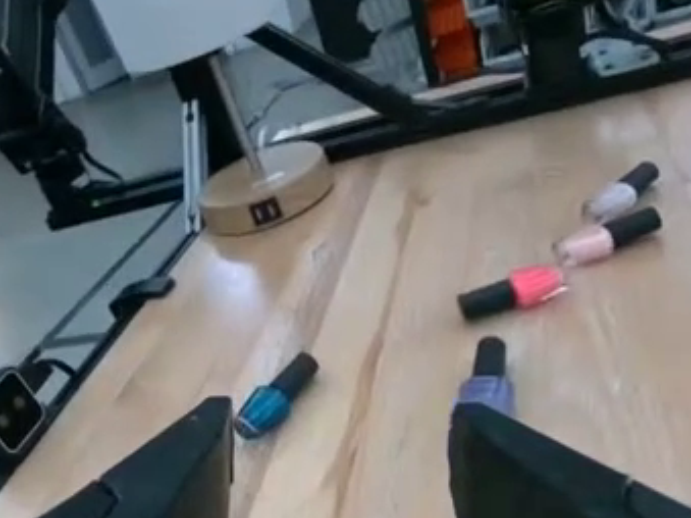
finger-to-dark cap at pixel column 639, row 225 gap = 362 mm.
